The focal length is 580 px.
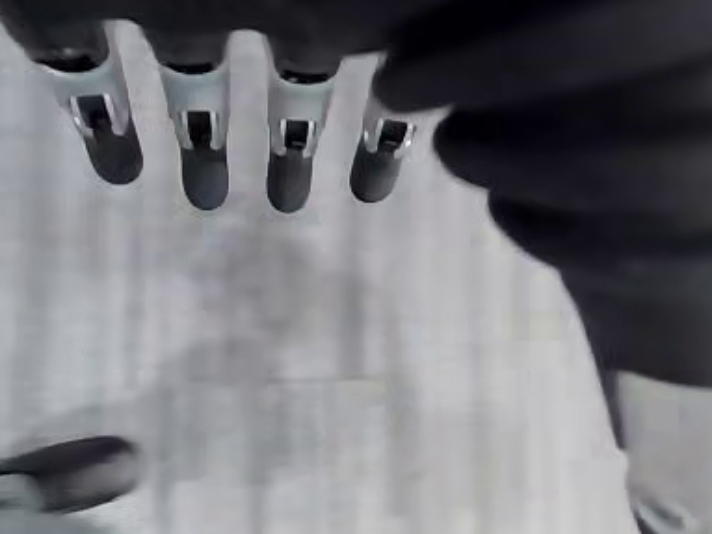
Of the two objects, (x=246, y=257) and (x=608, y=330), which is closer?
(x=608, y=330)

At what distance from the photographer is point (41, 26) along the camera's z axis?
112mm

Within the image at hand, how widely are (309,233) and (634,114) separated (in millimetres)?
555

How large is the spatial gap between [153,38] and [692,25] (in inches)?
3.61

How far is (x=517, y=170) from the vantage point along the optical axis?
4.73 inches

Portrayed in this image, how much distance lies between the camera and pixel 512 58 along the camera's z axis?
9.8 cm

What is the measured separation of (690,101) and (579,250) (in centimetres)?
4.2

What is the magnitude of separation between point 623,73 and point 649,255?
1.76 inches

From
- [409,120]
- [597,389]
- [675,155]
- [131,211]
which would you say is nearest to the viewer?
[675,155]

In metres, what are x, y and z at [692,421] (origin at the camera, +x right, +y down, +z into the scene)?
(0.087, 0.041, 0.165)

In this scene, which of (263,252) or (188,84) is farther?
(263,252)

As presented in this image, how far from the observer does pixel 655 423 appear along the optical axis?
6.80 inches

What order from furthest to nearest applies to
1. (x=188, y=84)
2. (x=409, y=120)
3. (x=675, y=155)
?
(x=409, y=120)
(x=188, y=84)
(x=675, y=155)

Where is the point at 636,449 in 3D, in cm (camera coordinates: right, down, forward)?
(8.5, 5.7, 18.9)

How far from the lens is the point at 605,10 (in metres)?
0.087

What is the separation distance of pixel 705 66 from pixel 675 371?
86mm

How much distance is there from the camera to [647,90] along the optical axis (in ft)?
0.324

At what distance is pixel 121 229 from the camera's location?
57.1cm

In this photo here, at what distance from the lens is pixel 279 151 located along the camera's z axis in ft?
0.554

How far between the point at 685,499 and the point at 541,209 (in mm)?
121

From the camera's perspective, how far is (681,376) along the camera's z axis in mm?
154

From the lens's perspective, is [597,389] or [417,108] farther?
[597,389]

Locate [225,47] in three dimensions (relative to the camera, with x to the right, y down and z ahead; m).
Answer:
(-0.032, -0.053, 0.142)
